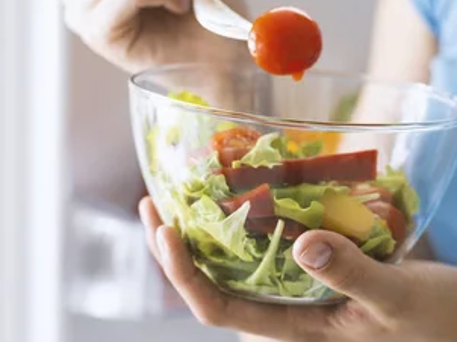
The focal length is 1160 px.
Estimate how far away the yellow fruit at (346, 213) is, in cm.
58.5
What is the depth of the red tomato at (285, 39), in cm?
61.4
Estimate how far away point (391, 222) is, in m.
0.62
